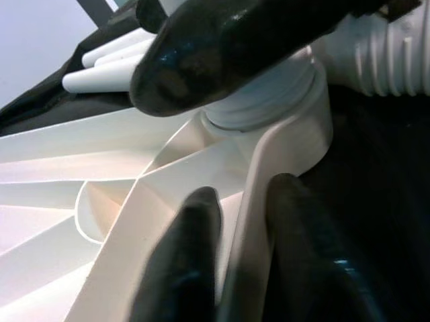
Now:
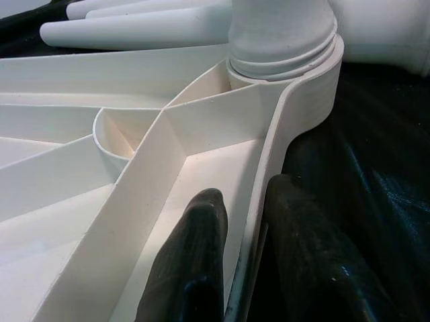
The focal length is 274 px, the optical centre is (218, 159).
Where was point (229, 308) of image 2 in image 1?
on the gripper
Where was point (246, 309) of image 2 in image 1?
on the gripper
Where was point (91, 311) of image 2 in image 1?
out of view
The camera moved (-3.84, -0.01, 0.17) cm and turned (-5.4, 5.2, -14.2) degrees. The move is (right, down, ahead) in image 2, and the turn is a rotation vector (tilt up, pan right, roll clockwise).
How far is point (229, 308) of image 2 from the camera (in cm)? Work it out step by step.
Same point in image 1: it moves with the camera, so can't triangulate
Depth ≈ 7.3 cm
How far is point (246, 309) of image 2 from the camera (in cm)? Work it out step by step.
Same point in image 1: it moves with the camera, so can't triangulate
Depth ≈ 7.5 cm
